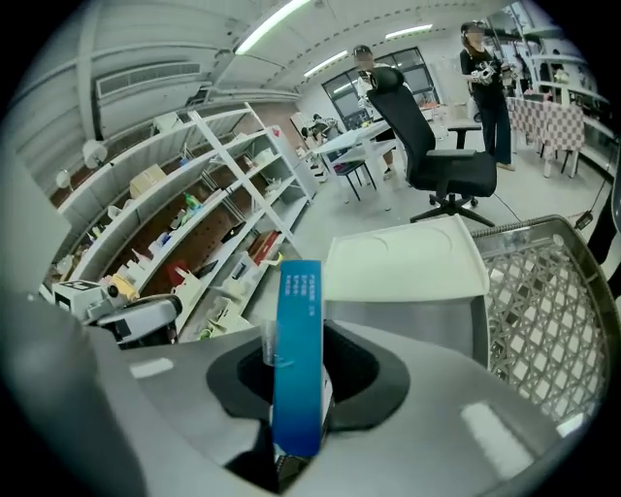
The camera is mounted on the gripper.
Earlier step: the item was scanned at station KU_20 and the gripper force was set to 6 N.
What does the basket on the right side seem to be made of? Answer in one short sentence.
It seems to be made of plastic.

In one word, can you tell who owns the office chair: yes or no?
No

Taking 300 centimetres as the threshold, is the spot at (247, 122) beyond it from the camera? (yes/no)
No

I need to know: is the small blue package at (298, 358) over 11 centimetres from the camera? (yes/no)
No

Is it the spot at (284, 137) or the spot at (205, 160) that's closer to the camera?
The spot at (205, 160)

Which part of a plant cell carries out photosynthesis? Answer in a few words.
The chloroplast

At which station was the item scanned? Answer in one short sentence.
The item was scanned at station KU_20.

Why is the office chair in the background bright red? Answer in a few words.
It's black, not red.

